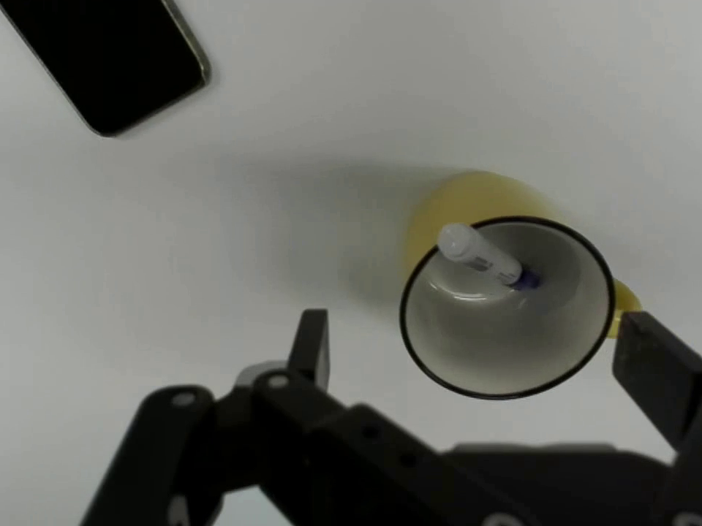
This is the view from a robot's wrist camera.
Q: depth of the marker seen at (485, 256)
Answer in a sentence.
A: Looking through the camera, the marker seen at (485, 256) is about 21.4 centimetres away.
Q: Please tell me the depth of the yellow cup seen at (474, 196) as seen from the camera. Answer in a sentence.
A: The yellow cup seen at (474, 196) sits 25.5 centimetres from the camera.
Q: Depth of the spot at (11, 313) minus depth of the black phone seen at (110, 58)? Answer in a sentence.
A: The spot at (11, 313) is farther from the camera than the black phone seen at (110, 58) by 8.2 centimetres.
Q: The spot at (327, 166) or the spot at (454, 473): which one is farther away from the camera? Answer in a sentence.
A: Comparing how far the spot at (327, 166) and the spot at (454, 473) are from the camera, the farther is the spot at (327, 166).
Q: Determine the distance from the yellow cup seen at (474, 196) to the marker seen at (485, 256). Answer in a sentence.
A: The actual distance between the yellow cup seen at (474, 196) and the marker seen at (485, 256) is close to 5.1 centimetres.
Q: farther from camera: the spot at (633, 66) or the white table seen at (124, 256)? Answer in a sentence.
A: Of the spot at (633, 66) and the white table seen at (124, 256), the camera is farther from the white table seen at (124, 256).
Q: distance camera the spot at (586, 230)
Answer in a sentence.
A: In this image, the depth of the spot at (586, 230) is roughly 31.2 centimetres.
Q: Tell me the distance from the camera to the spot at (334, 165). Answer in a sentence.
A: By my estimate, the spot at (334, 165) is 30.3 centimetres from the camera.
